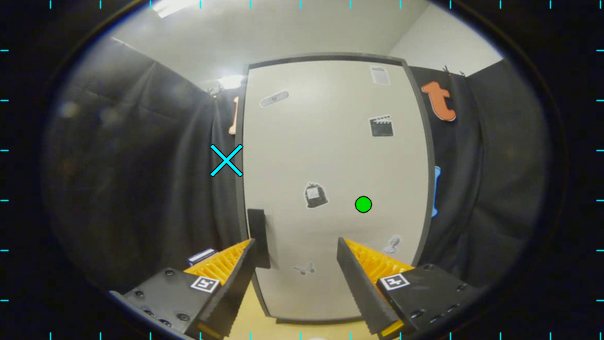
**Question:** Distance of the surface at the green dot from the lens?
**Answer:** 10.8 inches

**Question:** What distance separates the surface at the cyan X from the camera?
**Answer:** 39.9 inches

